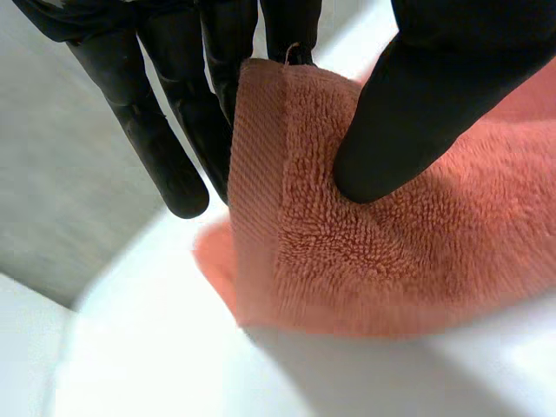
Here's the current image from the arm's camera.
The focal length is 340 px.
What's the z-distance of the spot at (526, 320) from the camera, in mm? Say it as you would aloud. One hundred sixty-six millimetres.
How far away from the viewer does the spot at (23, 162) sit, in mm? Say it as you would aloud. Five hundred eight millimetres.
Which is at a greater distance from the camera, the spot at (69, 274) or the spot at (23, 403)? The spot at (69, 274).
